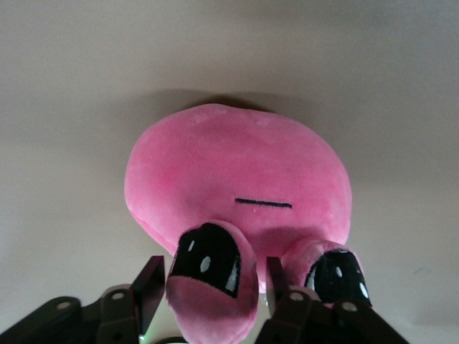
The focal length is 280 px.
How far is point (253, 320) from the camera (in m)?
0.133
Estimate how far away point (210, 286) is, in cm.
12.6
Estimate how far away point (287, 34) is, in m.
0.228
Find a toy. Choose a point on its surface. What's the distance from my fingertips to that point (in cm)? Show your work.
Where the fingertips would meet: at (214, 280), depth ≈ 16.4 cm
Toy: at (232, 186), depth ≈ 16.7 cm
Forward = object depth − fingertip depth = 16.7 − 16.4 = 0.3 cm
Right of the fingertips ≈ 1.0 cm
Down from the fingertips ≈ -5.5 cm
Straight-line distance = √(forward² + right² + down²) = √(0.3² + 1.0² + (-5.5)²) = 5.6 cm
